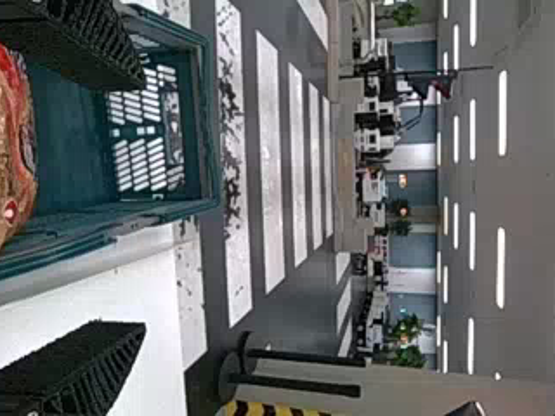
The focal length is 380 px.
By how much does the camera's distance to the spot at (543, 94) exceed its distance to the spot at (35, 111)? 3.73 m
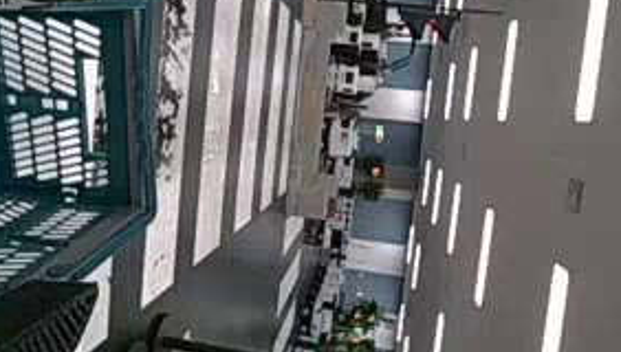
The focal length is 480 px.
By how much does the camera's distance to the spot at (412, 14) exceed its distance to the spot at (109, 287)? 4.05 m
